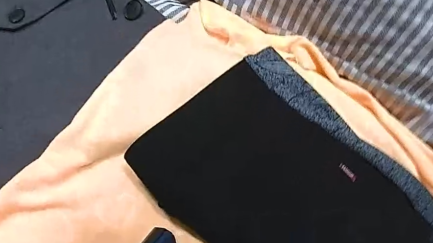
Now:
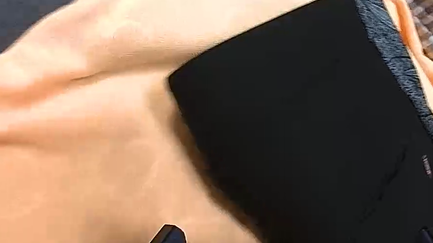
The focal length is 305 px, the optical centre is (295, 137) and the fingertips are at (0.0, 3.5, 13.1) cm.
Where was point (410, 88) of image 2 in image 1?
[314, 114]
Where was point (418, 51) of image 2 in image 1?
[336, 79]
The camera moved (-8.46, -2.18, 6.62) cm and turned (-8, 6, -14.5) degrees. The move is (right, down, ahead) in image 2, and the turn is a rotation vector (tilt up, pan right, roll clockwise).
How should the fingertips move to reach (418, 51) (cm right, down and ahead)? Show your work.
Match in image 1: (336, 79)
Lens distortion: too large to triangulate
Depth by eye ≈ 25.9 cm
Right of the camera ≈ 11.4 cm
Down from the camera ≈ -8.0 cm
Offset = (right, down, depth) − fingertips = (11.4, -8.0, 25.9) − (0.0, 3.5, 13.1) = (11.4, -11.5, 12.8) cm
Would the fingertips close on that exact spot? no
